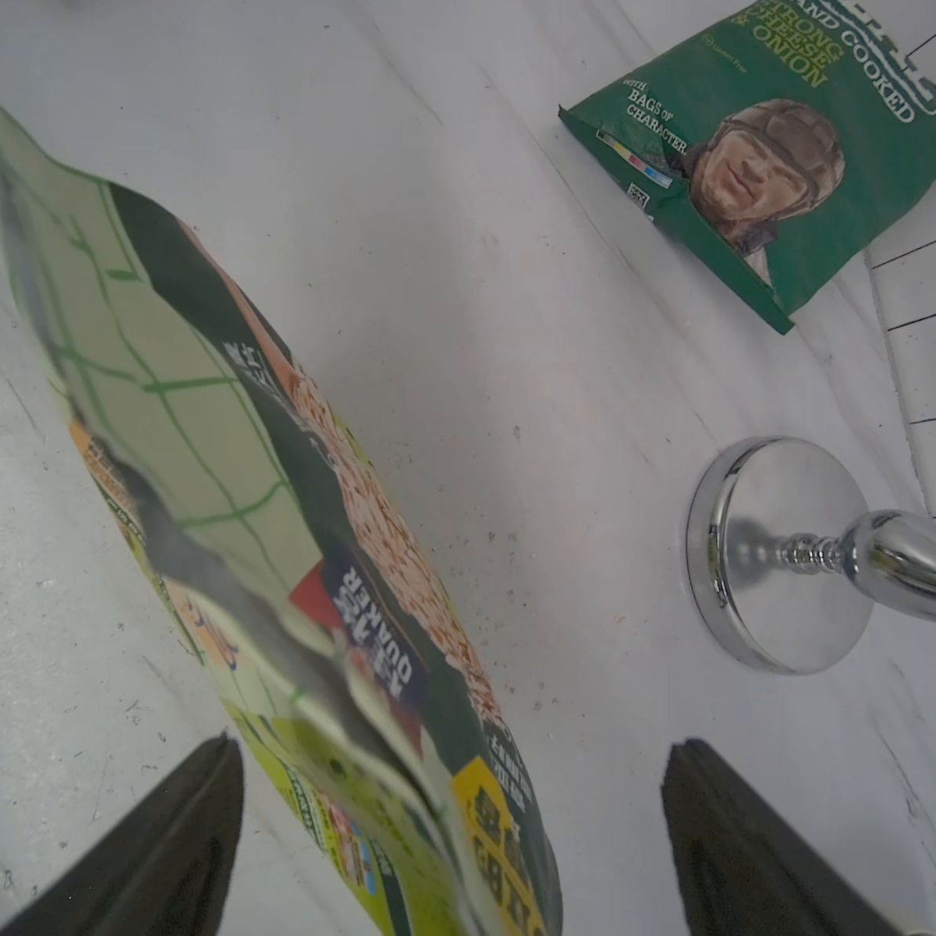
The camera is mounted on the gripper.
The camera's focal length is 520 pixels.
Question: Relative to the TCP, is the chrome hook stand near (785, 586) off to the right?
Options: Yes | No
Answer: Yes

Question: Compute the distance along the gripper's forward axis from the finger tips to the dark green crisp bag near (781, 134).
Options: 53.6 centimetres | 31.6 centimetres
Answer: 31.6 centimetres

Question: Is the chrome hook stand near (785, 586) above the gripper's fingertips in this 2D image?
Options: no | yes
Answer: yes

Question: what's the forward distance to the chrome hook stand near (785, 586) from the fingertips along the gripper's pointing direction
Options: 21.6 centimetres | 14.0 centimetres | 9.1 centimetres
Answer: 21.6 centimetres

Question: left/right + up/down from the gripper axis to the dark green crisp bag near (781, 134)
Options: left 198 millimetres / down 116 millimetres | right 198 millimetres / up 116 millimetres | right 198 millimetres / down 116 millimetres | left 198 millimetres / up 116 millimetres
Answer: right 198 millimetres / up 116 millimetres

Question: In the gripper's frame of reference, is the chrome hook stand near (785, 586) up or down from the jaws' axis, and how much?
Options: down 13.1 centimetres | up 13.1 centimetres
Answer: down 13.1 centimetres

